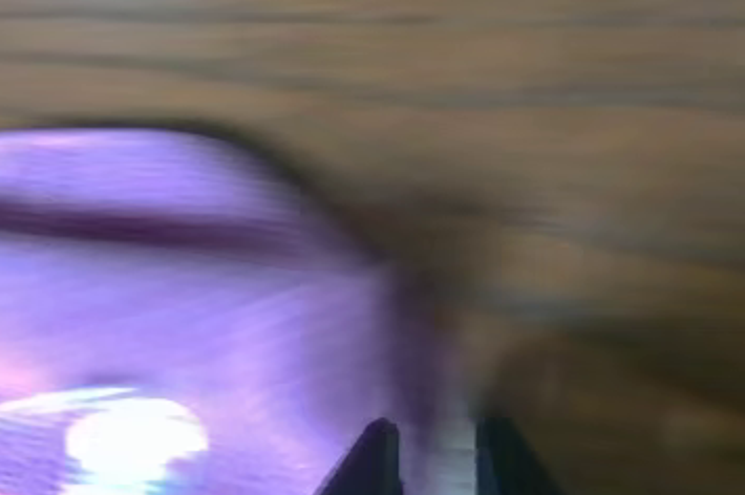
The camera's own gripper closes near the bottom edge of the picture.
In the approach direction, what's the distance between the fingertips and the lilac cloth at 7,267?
0.065 m along the approach axis.
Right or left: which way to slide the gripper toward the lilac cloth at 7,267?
The answer is left.
